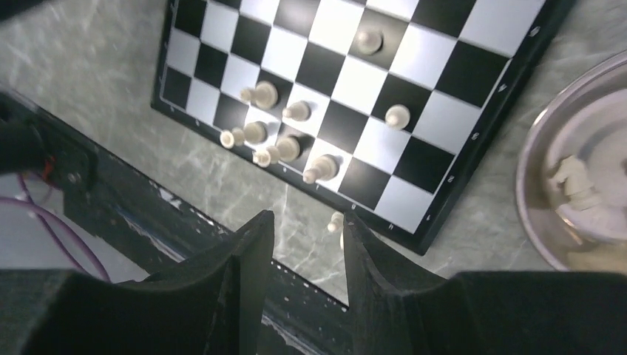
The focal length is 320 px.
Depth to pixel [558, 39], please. 7.4 inches
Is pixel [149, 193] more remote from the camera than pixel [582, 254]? yes
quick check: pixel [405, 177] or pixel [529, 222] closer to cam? pixel [529, 222]
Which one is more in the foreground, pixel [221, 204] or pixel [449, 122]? pixel [449, 122]
